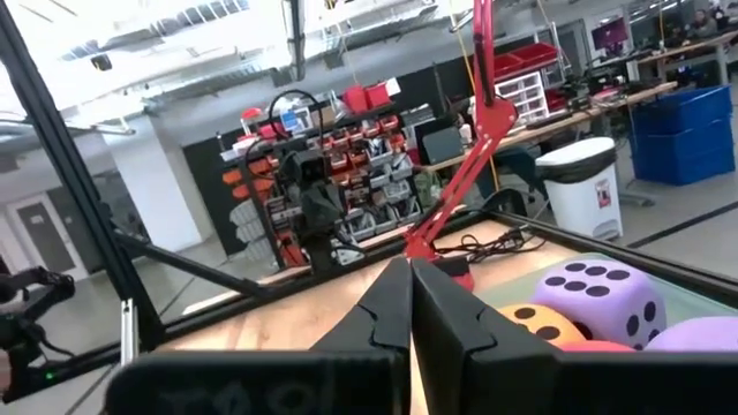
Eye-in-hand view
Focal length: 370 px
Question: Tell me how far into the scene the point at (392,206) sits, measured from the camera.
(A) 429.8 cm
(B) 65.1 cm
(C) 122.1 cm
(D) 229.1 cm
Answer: D

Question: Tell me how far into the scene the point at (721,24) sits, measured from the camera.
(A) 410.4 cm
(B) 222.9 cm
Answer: A

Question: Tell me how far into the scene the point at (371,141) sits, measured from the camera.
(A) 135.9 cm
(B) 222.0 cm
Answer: B

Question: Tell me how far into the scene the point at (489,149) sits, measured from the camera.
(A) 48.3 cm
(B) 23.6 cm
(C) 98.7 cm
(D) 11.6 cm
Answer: A

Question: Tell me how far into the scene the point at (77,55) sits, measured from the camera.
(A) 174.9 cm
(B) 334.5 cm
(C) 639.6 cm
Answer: B

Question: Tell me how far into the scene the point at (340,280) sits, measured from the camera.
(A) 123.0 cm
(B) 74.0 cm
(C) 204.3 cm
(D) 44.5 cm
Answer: B

